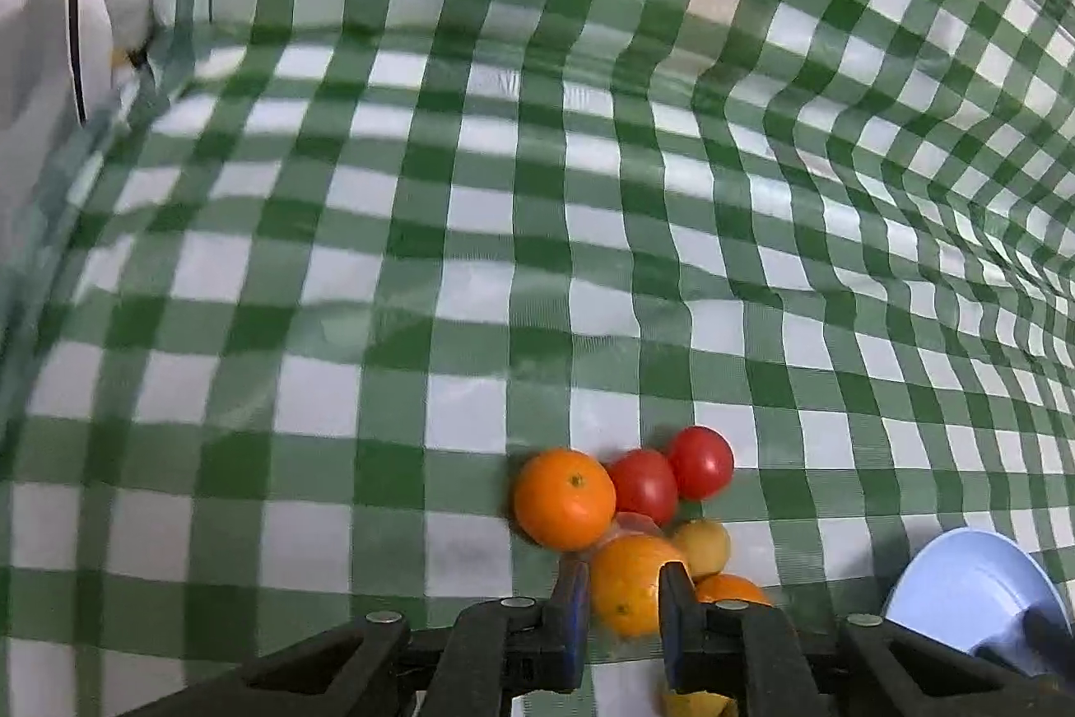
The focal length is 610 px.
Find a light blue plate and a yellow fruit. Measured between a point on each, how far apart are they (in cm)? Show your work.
Light blue plate: at (972, 593), depth ≈ 30.7 cm
Yellow fruit: at (704, 547), depth ≈ 24.7 cm
Difference across the image ≈ 17.6 cm
Depth difference = 30.7 − 24.7 = 6.0 cm
Distance = √(difference across the image² + depth difference²) = √(17.6² + 6.0²) = 18.6 cm
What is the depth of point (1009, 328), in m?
0.457
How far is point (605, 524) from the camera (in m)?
0.231
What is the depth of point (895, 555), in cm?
30.3
